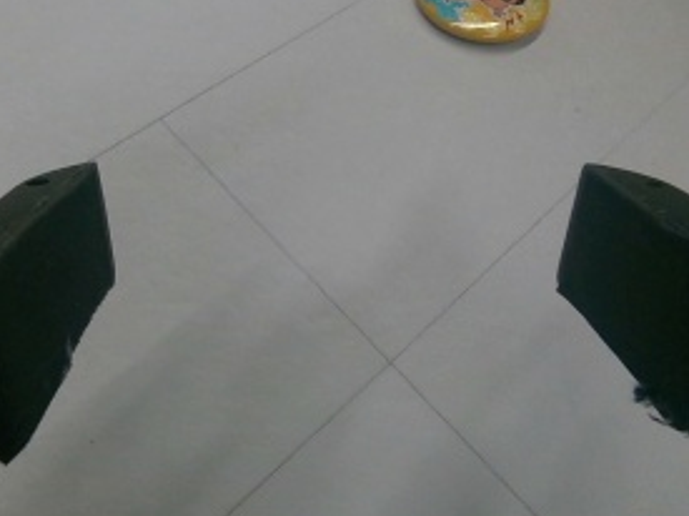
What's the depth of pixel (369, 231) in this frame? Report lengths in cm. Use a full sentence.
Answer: The estimated depth of pixel (369, 231) from the camera is 14.3 centimetres.
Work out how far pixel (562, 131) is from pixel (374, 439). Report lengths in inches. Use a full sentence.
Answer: Pixel (562, 131) and pixel (374, 439) are 4.2 inches apart.
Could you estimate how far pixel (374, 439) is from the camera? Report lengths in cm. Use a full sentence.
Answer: Pixel (374, 439) has a depth from the camera of 12.1 centimetres.
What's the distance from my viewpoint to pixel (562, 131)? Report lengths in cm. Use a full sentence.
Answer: From the lens, pixel (562, 131) is about 16.6 centimetres away.
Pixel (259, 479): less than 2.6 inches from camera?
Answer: No
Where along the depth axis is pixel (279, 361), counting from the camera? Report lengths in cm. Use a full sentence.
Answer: Pixel (279, 361) appears at a camera distance of 12.5 centimetres.
